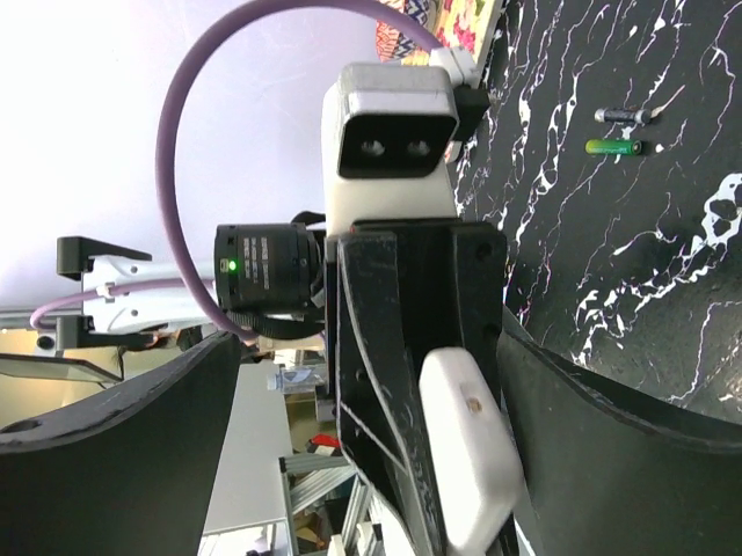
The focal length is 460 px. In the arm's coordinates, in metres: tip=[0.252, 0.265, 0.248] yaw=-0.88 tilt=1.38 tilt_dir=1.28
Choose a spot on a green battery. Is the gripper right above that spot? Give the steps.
Green battery: pixel (596, 145)
Where the gripper would land: (435, 340)
Offset right in the image ≈ -0.115 m, ignoring height (the point only appears right of the landing spot because of the viewpoint)
Offset up in the image ≈ 0.139 m
Image right, in the arm's axes = (cos(yaw), sin(yaw)) = (cos(-0.88), sin(-0.88)) = (0.637, -0.771)
Image up, in the arm's axes = (-sin(yaw), cos(yaw)) = (0.771, 0.637)
Move = offset right × image right + offset up × image up = -0.115 × (0.637, -0.771) + 0.139 × (0.771, 0.637) = (0.034, 0.177) m
Target = tip + move = (0.252, 0.265) + (0.034, 0.177) = (0.286, 0.442) m
Distance to move = √(0.034² + 0.177²) = 0.180 m
Lined up (within 0.02 m)? 0.180 ≥ 0.02, so no
